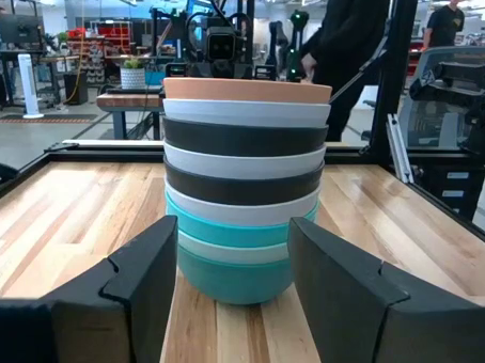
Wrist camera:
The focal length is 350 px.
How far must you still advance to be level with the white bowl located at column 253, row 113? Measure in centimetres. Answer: The approach-axis offset between the TCP and the white bowl located at column 253, row 113 is 14.3 centimetres.
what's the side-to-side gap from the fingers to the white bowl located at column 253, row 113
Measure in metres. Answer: The lateral move that lines the hand up with the white bowl located at column 253, row 113 is 0.021 metres to the right.
